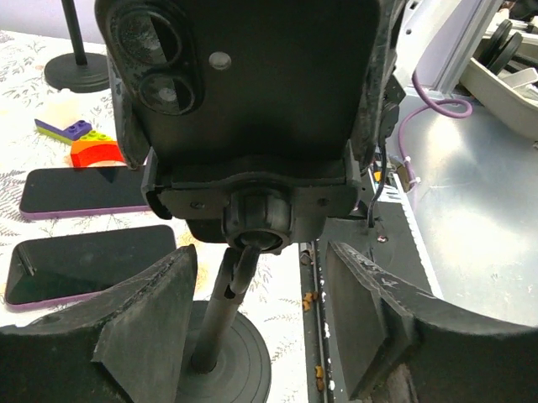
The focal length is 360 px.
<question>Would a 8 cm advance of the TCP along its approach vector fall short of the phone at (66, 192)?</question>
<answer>Yes.</answer>
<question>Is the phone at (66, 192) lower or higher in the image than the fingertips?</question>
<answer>Higher.</answer>
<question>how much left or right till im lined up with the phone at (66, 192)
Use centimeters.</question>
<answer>21.5 to the left</answer>
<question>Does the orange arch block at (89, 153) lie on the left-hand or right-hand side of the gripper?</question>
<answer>left</answer>
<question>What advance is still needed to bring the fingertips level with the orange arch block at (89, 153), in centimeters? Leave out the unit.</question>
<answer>24.3</answer>
